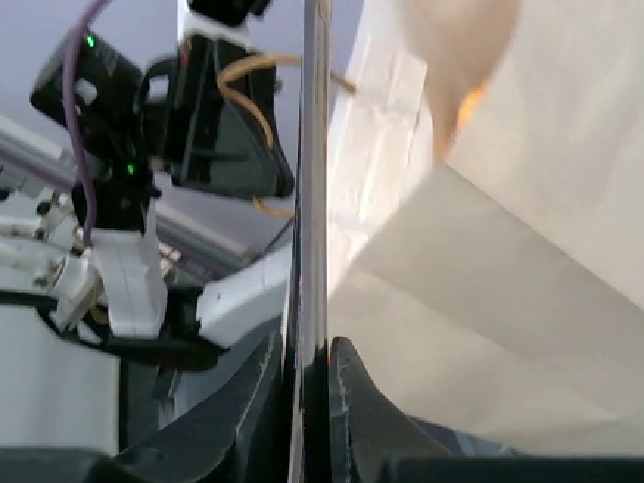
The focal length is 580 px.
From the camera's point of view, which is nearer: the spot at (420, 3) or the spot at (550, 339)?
That would be the spot at (550, 339).
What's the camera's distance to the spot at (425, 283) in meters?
About 0.239 m from the camera.
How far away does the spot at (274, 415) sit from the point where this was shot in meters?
0.105 m.
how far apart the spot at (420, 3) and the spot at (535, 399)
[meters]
~0.247 m
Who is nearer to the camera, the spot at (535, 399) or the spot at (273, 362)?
The spot at (273, 362) is in front.
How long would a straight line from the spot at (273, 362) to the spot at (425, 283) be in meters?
Looks like 0.131 m.
